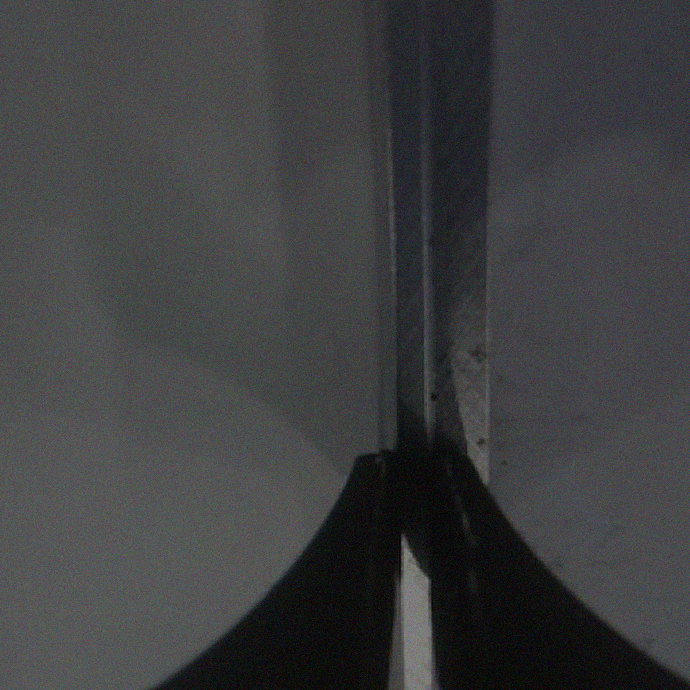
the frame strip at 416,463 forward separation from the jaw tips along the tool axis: 0.8 cm.
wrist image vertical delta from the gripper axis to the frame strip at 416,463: 0.8 cm up.
